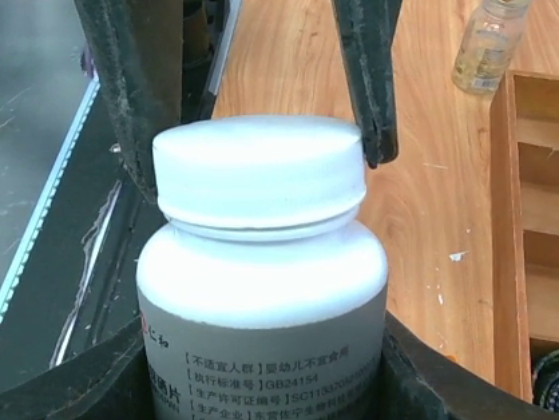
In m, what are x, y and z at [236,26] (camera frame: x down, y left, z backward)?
(-0.201, 0.047, -0.586)

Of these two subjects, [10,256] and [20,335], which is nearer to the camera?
[20,335]

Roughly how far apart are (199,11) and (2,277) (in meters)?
0.283

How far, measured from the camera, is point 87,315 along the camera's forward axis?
390mm

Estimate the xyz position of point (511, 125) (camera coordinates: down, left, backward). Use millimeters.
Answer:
(-70, -192, -428)

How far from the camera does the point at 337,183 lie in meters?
0.086

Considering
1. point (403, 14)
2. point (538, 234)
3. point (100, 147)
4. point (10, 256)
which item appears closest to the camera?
point (538, 234)

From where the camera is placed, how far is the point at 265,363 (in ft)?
0.281

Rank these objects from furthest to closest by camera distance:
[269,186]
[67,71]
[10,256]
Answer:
1. [67,71]
2. [10,256]
3. [269,186]

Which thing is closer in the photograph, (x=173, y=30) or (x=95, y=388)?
(x=95, y=388)

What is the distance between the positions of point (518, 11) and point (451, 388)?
0.456 meters

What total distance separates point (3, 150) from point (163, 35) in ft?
1.426

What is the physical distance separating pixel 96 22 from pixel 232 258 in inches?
1.83

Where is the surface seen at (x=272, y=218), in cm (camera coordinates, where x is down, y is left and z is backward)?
(0.1, 0.1, -8.2)

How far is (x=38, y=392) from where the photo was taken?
8.3cm

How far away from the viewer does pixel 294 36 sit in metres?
0.574

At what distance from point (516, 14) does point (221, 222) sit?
461mm

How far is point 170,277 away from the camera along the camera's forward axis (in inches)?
3.52

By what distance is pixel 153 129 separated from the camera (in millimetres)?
95

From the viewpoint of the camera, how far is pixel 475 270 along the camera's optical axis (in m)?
0.407

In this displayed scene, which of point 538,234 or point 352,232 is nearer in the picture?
point 352,232

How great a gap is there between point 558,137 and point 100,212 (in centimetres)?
41.8

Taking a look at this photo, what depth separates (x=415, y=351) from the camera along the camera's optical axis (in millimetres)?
102
